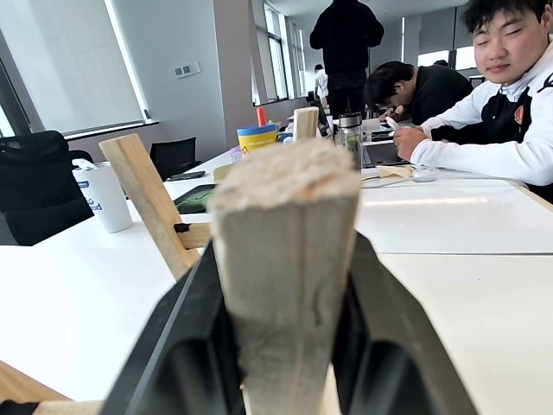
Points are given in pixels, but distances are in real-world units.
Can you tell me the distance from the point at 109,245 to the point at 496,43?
1078 millimetres

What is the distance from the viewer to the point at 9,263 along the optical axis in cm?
59.3

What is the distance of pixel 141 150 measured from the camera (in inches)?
5.49

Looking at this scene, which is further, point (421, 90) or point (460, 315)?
point (421, 90)

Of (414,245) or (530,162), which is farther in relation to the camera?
(530,162)

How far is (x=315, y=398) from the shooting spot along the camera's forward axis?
76mm

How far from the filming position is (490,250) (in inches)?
14.89

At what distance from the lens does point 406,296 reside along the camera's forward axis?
0.06 meters

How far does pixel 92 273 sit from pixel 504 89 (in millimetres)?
1173

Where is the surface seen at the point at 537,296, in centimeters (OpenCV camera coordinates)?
(28.4, 8.6, 28.8)

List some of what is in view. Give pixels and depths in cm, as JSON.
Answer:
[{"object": "leg", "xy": [285, 225], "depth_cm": 5.6}]

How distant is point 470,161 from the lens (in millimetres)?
654

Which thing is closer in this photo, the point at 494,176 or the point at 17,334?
the point at 17,334

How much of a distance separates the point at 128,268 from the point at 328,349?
53.1 cm

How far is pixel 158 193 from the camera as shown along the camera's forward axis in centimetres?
14.3

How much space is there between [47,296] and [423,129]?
115.8 centimetres

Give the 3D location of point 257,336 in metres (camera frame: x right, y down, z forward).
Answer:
(-0.006, 0.028, 0.063)

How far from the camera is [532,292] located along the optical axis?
29.6cm
